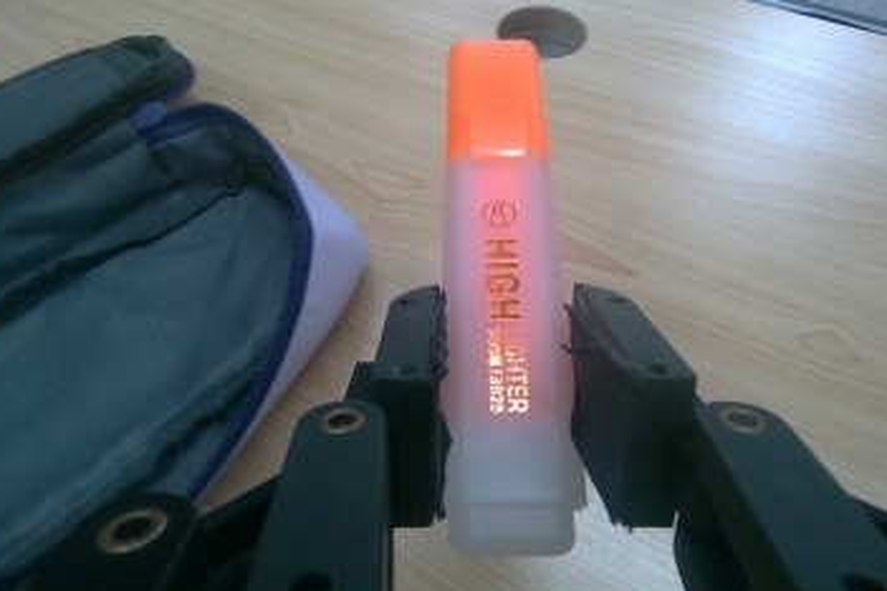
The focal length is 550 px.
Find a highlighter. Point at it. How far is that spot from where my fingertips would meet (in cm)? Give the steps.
Where the fingertips would meet: at (502, 332), depth: about 11.2 cm
Highlighter: at (514, 471), depth: about 8.0 cm
Forward = object depth - fingertip depth = 8.0 - 11.2 = -3.2 cm
Right of the fingertips: about -0.1 cm
Down from the fingertips: about 1.8 cm
Distance = sqrt(forward^2 + right^2 + down^2) = sqrt((-3.2)^2 + (-0.1)^2 + 1.8^2) = 3.7 cm
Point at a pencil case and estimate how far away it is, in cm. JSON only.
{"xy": [145, 258], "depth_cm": 21.6}
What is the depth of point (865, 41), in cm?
29.3
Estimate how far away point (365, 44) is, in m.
0.300
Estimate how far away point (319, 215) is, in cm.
17.9
